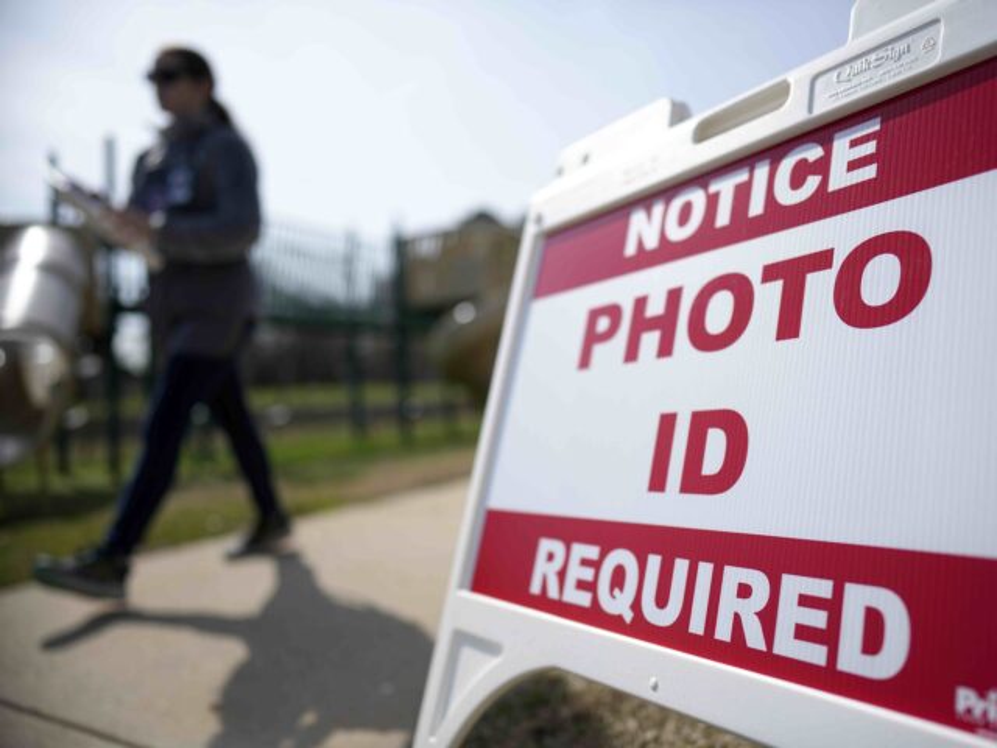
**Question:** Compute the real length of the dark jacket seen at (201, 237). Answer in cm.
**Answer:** About 71.8 cm.

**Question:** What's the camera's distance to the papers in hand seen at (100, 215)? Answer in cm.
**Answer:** It's roughly 286.7 cm from the lens.

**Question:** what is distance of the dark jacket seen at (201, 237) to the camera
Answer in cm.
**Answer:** About 293.5 cm from the camera.

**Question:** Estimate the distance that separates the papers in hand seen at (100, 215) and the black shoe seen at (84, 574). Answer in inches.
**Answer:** My estimate is 40.4 in.

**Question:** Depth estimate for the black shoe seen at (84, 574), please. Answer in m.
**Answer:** It's about 2.792 m away.

